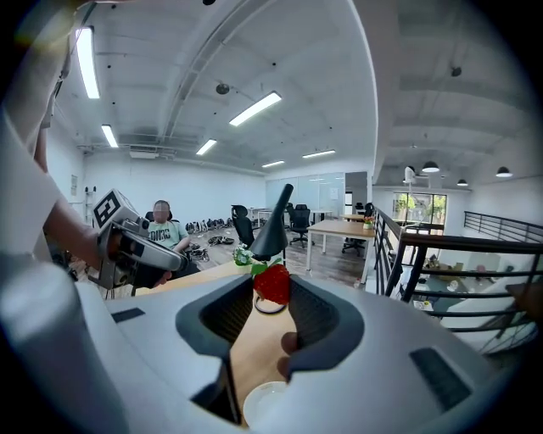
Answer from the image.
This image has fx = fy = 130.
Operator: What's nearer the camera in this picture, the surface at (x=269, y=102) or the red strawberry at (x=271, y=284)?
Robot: the red strawberry at (x=271, y=284)
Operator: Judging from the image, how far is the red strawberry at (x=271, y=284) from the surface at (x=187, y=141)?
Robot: 552 centimetres
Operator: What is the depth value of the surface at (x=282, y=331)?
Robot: 36 centimetres
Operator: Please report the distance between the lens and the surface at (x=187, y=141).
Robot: 380 centimetres
